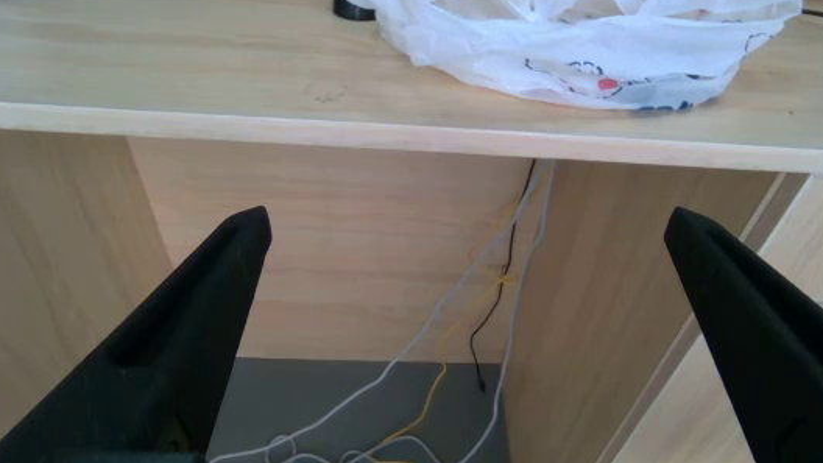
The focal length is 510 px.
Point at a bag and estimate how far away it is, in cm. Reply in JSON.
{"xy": [585, 30], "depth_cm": 33.7}
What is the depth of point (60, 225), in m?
0.70
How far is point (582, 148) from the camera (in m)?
0.35
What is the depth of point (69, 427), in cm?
7.1
